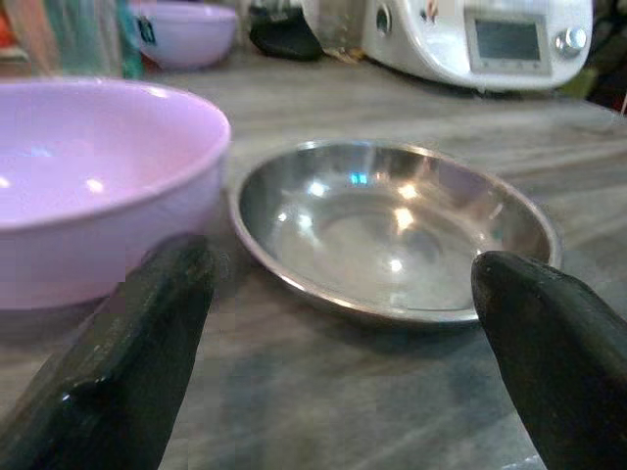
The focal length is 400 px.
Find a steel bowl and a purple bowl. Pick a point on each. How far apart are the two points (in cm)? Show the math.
Steel bowl: at (392, 230), depth ≈ 22.3 cm
Purple bowl: at (89, 175), depth ≈ 19.9 cm
Difference across the image ≈ 15.8 cm
Depth difference = 22.3 - 19.9 = 2.4 cm
Distance = sqrt(difference across the image^2 + depth difference^2) = sqrt(15.8^2 + 2.4^2) = 16.0 cm
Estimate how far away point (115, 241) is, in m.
0.119
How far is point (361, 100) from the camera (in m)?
0.442
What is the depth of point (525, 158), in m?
0.344
